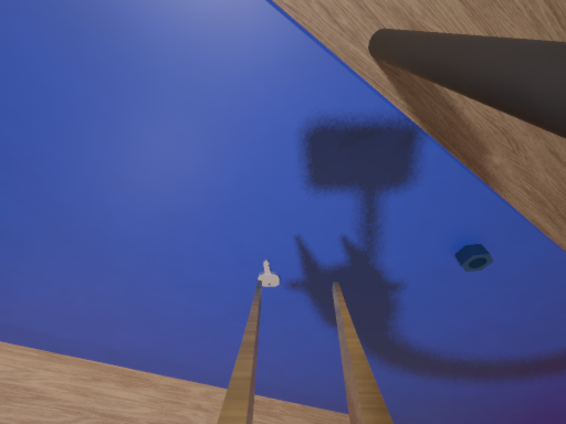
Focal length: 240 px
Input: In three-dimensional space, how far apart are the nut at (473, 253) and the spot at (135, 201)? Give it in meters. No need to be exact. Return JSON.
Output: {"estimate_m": 0.32}
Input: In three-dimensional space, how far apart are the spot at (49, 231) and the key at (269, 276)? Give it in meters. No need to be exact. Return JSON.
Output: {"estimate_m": 0.23}
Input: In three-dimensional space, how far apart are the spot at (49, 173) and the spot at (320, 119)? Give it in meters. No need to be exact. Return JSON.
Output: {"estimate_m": 0.22}
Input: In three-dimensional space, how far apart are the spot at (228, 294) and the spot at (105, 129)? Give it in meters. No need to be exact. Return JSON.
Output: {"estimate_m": 0.22}
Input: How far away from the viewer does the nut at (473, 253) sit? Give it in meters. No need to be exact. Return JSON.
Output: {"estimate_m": 0.24}
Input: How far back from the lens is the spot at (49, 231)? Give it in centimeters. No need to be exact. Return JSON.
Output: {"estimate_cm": 24}
